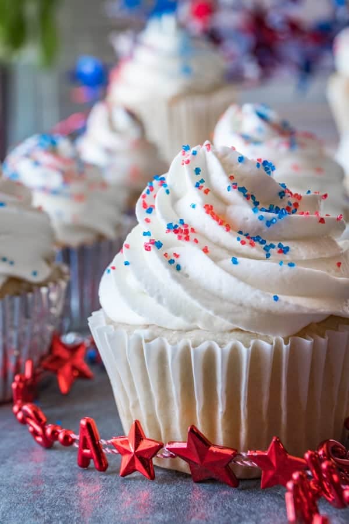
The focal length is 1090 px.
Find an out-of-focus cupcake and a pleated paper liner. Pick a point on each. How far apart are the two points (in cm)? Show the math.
Out-of-focus cupcake: at (172, 85), depth ≈ 59.7 cm
Pleated paper liner: at (182, 119), depth ≈ 60.6 cm
Offset across the image ≈ 1.8 cm
Depth offset = 60.6 − 59.7 = 0.9 cm
Total distance = √(offset across the image² + depth offset²) = √(1.8² + 0.9²) = 2.0 cm
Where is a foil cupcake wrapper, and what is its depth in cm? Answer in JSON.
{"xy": [87, 278], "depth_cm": 47.9}
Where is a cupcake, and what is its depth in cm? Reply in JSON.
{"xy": [71, 215], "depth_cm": 46.5}
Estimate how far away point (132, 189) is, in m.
0.52
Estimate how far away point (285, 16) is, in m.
0.70
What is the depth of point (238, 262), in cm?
33.5
